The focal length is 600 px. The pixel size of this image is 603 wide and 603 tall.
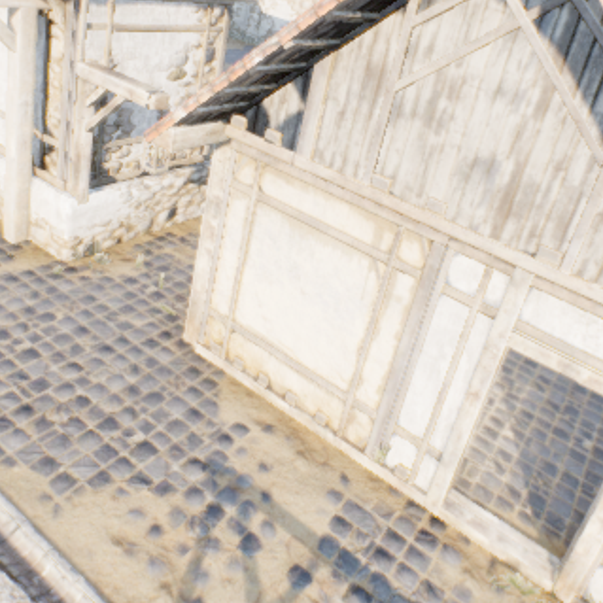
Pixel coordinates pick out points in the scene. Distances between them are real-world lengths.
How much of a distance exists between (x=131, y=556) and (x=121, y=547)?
13 centimetres

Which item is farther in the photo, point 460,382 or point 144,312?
point 144,312

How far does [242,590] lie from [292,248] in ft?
10.5

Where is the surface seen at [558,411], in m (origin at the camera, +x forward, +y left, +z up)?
(8.70, -3.58, -1.43)

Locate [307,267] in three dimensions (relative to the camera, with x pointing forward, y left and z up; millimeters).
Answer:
(6693, -71, 424)

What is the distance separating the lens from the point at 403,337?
626cm

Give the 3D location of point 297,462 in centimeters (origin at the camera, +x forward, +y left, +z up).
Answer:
(703, 3, -166)

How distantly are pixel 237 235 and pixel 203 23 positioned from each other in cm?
445

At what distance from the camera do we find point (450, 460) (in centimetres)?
644

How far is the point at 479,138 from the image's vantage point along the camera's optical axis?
4.98 m

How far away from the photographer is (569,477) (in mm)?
7691

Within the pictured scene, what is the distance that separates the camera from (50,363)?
24.5 ft

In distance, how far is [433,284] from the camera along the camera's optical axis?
5861 millimetres

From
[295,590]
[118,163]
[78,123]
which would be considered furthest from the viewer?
[118,163]

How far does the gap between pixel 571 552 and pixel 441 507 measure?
127 cm

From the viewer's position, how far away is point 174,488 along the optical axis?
254 inches

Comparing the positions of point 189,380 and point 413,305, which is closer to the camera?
point 413,305

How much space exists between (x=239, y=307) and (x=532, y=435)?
4132 millimetres

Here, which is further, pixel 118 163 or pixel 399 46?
pixel 118 163

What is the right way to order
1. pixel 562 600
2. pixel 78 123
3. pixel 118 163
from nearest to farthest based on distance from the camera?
pixel 562 600
pixel 78 123
pixel 118 163

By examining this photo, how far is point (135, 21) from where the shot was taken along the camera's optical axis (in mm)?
8270

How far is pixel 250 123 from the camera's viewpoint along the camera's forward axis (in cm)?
630

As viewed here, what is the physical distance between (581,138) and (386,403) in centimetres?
342
